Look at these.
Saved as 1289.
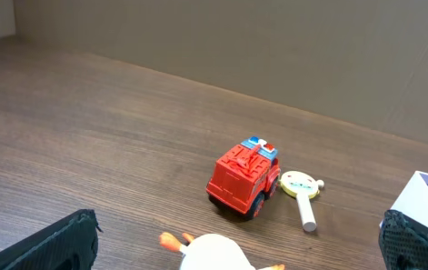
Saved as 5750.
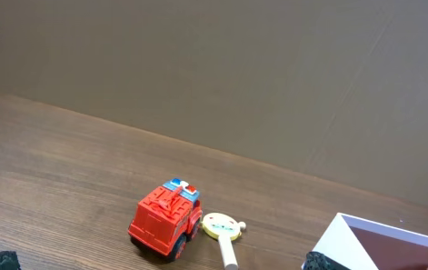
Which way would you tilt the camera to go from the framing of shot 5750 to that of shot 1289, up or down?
down
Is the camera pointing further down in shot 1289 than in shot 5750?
yes
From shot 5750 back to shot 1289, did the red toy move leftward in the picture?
no
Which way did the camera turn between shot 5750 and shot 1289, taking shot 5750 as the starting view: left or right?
left
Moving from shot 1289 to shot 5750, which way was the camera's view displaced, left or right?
right
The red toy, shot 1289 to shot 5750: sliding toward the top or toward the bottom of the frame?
toward the bottom
